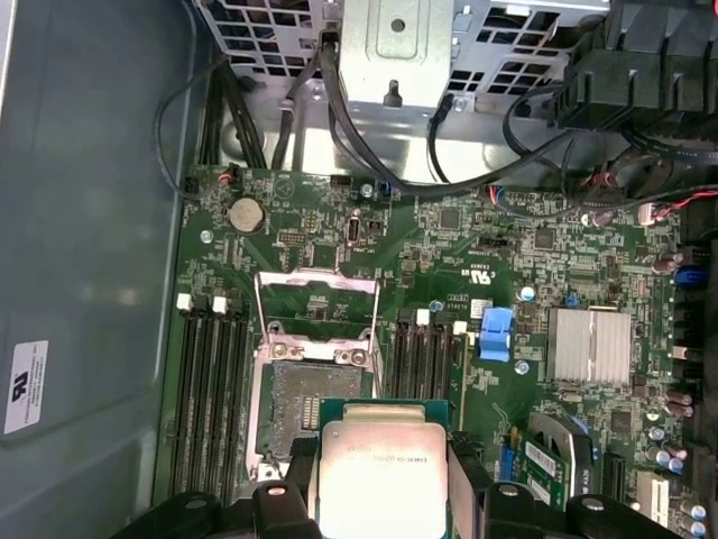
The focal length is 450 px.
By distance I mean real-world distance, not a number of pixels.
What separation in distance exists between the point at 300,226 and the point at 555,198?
15.7 cm

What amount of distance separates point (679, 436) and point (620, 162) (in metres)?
0.17

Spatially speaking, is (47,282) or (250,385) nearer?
(47,282)

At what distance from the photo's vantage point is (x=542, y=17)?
0.21 metres

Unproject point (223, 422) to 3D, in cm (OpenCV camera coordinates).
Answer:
(-7.8, 8.7, 26.1)

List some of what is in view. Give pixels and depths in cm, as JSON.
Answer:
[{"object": "cpu cover", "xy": [316, 301], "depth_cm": 26.6}]

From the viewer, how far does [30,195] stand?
0.14m

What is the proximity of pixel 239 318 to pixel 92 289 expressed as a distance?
0.09 meters

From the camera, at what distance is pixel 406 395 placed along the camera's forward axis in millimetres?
260

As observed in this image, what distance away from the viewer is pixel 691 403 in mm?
254

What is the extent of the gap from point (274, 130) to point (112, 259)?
0.14 m

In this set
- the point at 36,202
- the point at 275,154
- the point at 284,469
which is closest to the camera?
the point at 36,202

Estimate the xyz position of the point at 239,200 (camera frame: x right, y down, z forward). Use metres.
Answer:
(-0.070, -0.044, 0.266)

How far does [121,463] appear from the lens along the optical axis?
0.23 m

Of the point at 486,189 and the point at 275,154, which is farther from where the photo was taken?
the point at 275,154

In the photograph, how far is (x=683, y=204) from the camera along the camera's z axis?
0.883 feet

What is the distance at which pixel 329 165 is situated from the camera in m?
0.29

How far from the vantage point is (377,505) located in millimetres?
147
